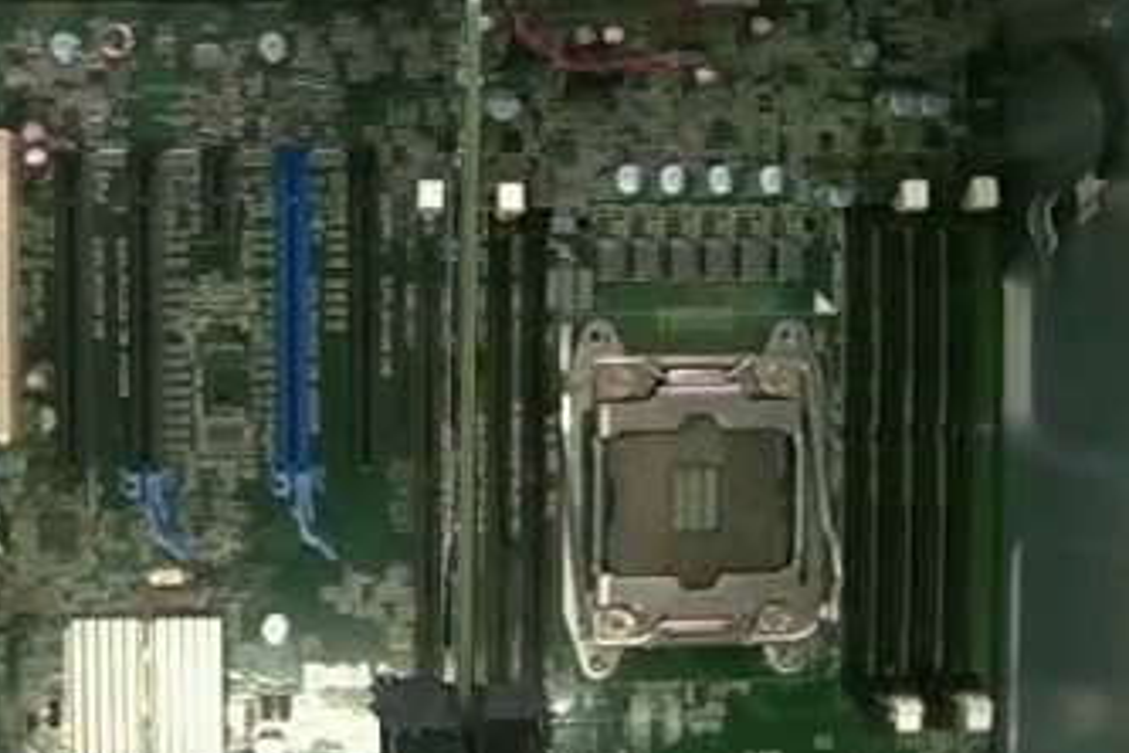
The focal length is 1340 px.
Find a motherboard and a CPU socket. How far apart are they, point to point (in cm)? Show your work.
Motherboard: pixel (517, 323), depth ≈ 38.2 cm
CPU socket: pixel (696, 473), depth ≈ 38.4 cm
Gap in the image plane ≈ 6.7 cm
Depth gap = 38.4 − 38.2 = 0.2 cm
Total distance = √(gap in the image plane² + depth gap²) = √(6.7² + 0.2²) = 6.7 cm
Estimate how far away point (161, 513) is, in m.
0.368
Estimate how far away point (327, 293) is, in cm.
38.0
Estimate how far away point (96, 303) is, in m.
0.377
